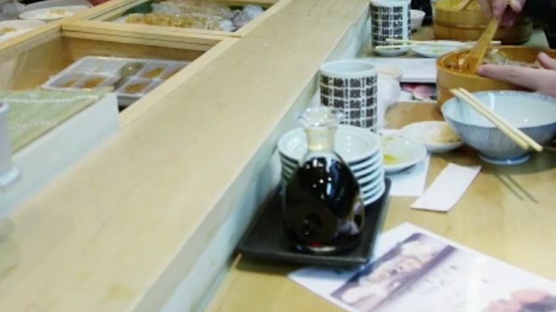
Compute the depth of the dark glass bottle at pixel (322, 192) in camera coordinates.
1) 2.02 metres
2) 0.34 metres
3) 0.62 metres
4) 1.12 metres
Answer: 4)
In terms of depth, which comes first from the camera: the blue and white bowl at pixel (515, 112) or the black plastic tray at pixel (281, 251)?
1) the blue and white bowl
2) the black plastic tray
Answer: 2)
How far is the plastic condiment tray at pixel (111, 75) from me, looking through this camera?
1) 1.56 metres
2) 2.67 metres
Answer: 1)
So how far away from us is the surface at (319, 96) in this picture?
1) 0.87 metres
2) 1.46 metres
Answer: 2)
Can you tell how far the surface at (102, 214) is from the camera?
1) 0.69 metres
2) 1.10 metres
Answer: 2)
